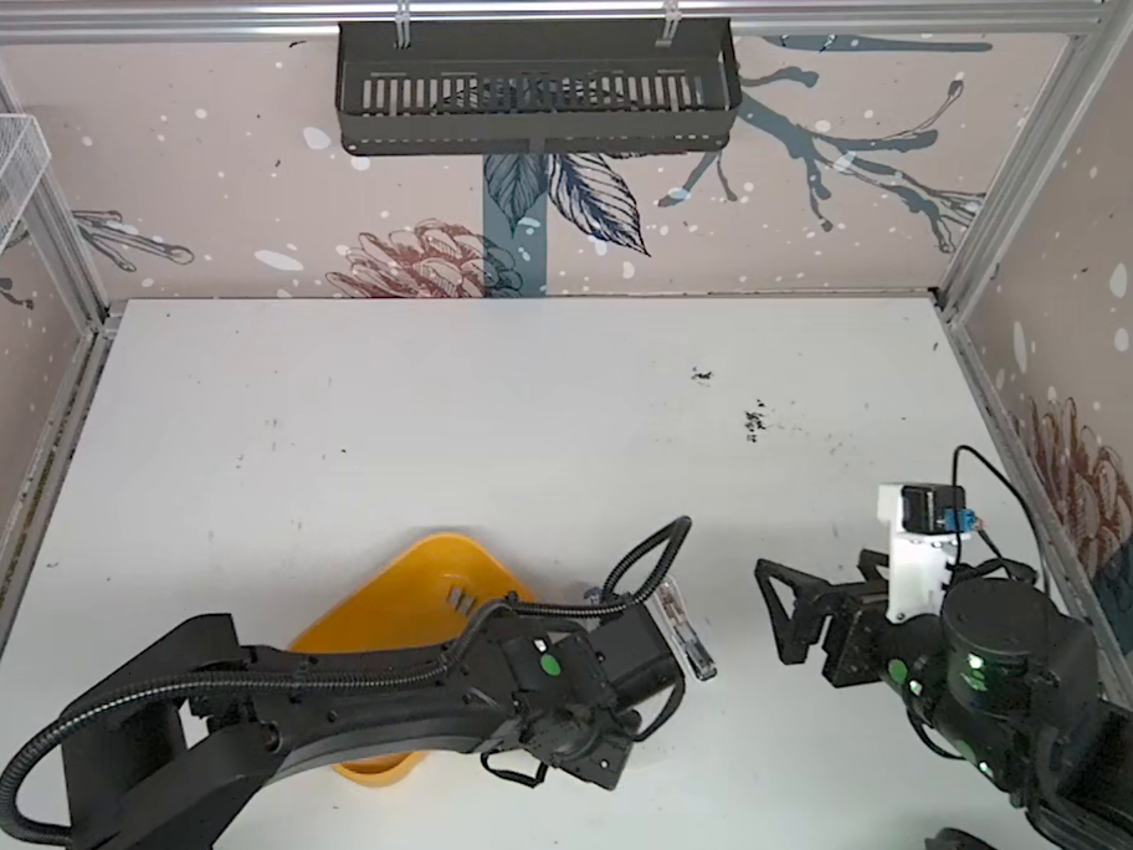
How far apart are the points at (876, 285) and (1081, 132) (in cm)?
31.1
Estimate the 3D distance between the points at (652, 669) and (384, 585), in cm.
34.6
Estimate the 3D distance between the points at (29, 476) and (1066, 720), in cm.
108.5
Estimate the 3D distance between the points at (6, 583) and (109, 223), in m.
0.466
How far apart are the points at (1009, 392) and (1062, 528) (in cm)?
19.1
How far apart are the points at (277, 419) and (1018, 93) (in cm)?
95.2
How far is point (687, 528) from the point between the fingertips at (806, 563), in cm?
10.0
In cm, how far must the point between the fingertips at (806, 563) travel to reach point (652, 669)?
15.8
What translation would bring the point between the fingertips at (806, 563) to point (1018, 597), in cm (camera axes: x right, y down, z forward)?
4.6, -2.2, -19.8
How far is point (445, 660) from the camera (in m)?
0.548
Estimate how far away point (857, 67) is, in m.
1.020
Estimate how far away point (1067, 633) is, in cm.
48.1
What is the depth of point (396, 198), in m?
1.158
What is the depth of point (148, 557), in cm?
98.4
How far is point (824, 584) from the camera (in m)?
0.603
